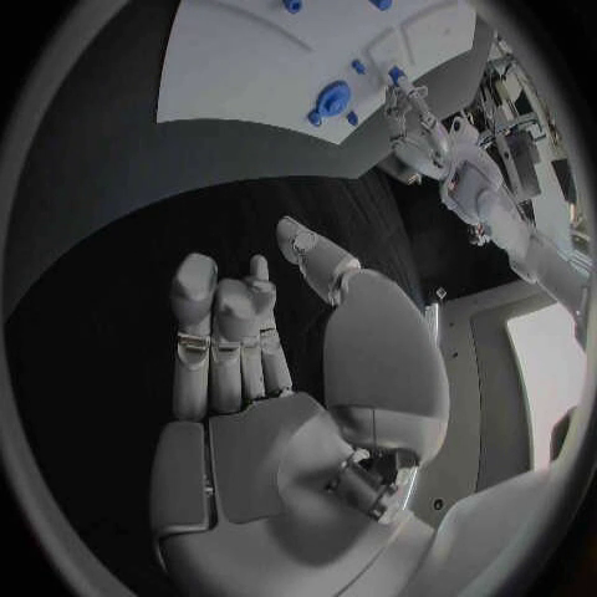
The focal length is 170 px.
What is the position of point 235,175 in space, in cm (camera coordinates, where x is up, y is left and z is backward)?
(19.0, 11.3, -28.4)

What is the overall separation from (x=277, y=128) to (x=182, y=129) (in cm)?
15.4

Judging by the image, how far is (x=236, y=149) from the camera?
22.3cm

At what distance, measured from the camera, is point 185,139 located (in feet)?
0.484

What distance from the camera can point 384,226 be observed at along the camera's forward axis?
2.076 meters

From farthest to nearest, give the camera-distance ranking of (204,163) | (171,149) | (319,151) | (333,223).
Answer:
(333,223) > (319,151) > (204,163) > (171,149)

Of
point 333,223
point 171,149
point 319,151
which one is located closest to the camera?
point 171,149

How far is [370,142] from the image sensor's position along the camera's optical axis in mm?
414

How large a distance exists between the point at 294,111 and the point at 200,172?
0.544 ft

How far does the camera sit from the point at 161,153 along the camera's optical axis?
0.137 metres

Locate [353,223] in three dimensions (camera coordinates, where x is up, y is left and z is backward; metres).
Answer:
(0.575, -0.584, -1.505)

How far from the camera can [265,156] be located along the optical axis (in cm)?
28.0

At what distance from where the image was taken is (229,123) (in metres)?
0.168

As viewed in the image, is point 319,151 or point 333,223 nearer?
point 319,151

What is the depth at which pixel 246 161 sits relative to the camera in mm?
263

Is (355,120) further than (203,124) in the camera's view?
Yes

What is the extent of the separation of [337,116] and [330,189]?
3.853ft

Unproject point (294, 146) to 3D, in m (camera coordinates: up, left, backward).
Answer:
(0.249, -0.001, -0.292)

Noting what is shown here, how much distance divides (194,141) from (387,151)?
0.730 metres

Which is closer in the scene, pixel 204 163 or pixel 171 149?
pixel 171 149

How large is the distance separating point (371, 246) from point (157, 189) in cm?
189.3

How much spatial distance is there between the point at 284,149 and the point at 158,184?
0.238m

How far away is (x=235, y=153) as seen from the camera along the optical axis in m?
0.228
